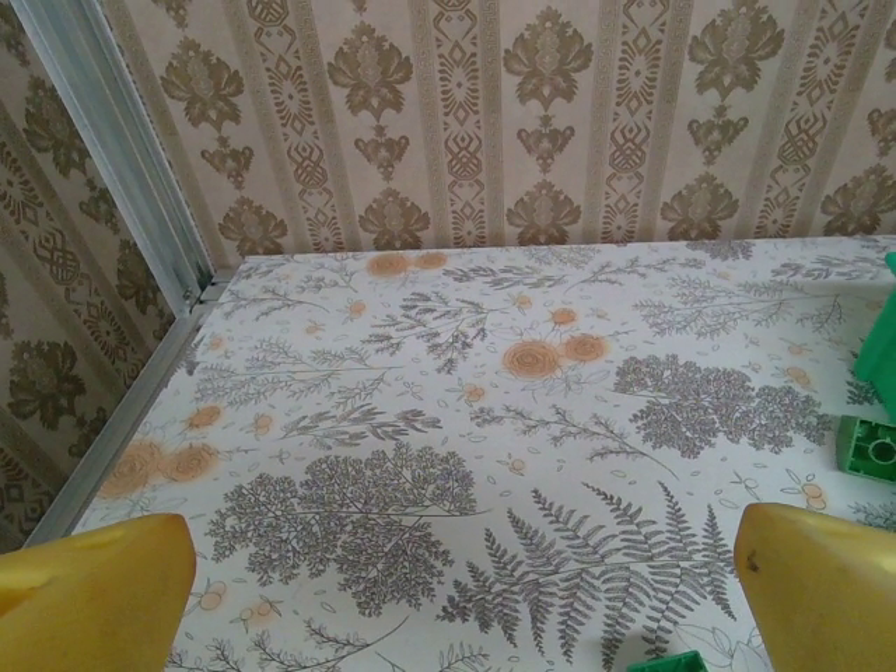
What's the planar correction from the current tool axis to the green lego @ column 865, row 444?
right: 9.1 in, down: 4.6 in
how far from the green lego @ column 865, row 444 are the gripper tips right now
approximately 12.4 in
